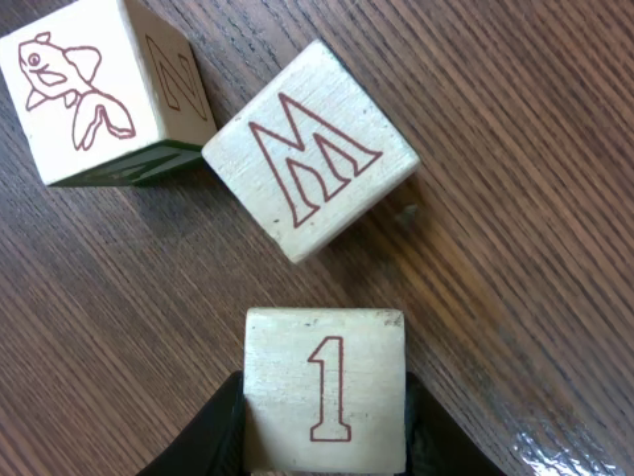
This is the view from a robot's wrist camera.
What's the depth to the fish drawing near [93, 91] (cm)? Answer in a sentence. The fish drawing near [93, 91] has a depth from the camera of 8.3 cm.
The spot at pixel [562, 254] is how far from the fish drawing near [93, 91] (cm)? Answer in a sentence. The Euclidean distance from the fish drawing near [93, 91] to the spot at pixel [562, 254] measures 10.8 cm.
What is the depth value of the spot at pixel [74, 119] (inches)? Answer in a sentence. The spot at pixel [74, 119] appears at a camera distance of 3.3 in.
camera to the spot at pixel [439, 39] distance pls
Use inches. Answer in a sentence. The distance from the camera to the spot at pixel [439, 39] is 3.9 in.
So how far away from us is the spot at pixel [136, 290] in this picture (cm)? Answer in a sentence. The depth of the spot at pixel [136, 290] is 12.1 cm.
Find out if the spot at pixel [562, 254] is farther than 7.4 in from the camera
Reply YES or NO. NO.
